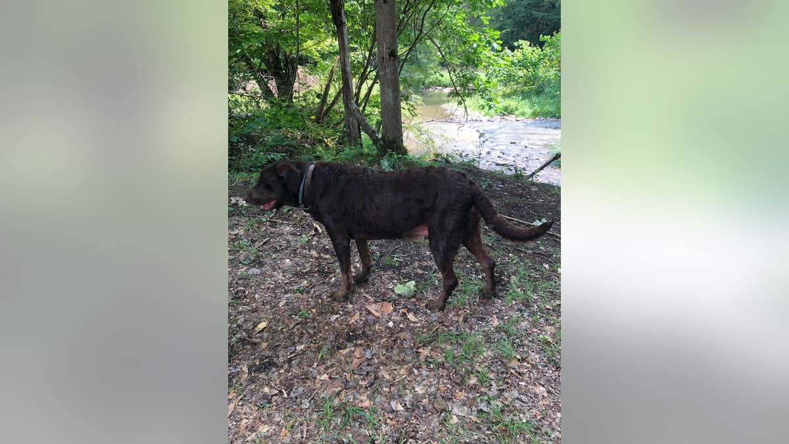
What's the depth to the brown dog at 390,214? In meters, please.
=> 2.099 meters
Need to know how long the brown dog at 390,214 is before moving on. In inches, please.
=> 50.0 inches
